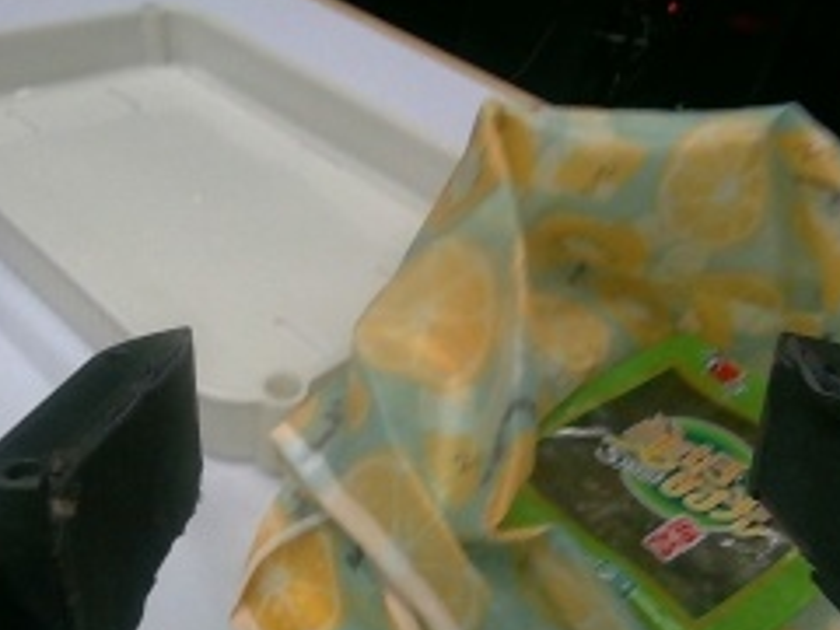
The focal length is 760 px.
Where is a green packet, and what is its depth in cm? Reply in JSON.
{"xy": [645, 439], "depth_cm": 27.5}
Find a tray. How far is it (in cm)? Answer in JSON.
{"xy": [194, 194], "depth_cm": 39.3}
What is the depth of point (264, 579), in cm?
23.4
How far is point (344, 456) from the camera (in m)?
0.20
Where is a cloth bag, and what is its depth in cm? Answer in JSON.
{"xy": [628, 229], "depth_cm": 27.4}
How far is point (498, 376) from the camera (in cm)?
19.5
